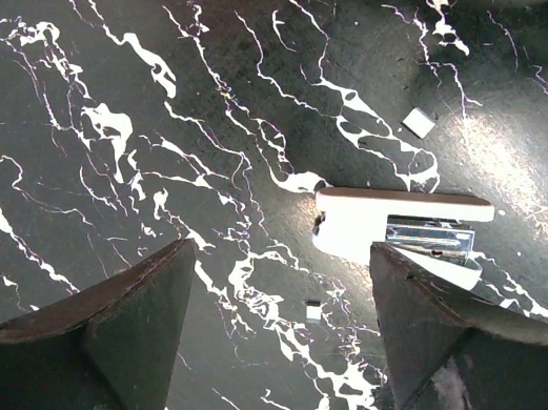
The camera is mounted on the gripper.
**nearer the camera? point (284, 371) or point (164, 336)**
point (164, 336)

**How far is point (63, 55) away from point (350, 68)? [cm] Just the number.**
19.9

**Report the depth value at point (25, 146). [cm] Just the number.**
30.8

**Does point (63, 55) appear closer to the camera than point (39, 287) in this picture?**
Yes

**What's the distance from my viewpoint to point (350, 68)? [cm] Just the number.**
25.3

